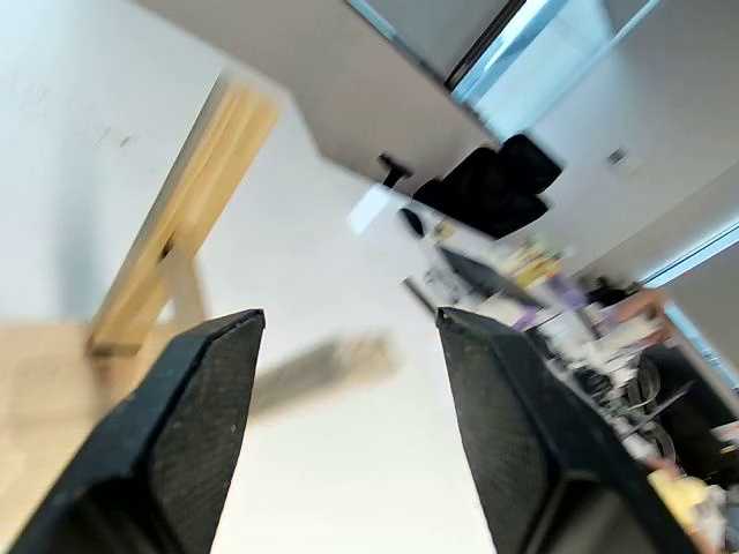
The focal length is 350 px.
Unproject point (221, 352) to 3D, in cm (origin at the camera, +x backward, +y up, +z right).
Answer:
(-7.5, -1.2, -3.1)

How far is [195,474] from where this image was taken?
6.5cm

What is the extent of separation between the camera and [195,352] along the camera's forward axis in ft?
0.23

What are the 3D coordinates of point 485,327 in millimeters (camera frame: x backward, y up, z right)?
(-81, -7, 28)

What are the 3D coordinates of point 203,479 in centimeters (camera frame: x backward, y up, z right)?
(-6.8, -3.5, -3.1)

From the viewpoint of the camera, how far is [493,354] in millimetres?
70

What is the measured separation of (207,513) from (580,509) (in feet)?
0.22

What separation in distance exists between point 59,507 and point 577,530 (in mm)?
74

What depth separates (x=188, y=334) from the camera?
76 mm

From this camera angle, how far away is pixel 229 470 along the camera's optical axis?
0.08 m

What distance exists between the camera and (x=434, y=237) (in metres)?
1.00

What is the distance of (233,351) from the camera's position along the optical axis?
0.270 ft

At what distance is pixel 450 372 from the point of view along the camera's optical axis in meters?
0.10

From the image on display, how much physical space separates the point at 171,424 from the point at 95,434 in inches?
0.45

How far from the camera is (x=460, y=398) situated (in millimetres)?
88

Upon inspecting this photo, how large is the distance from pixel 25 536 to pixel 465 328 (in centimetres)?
8.2
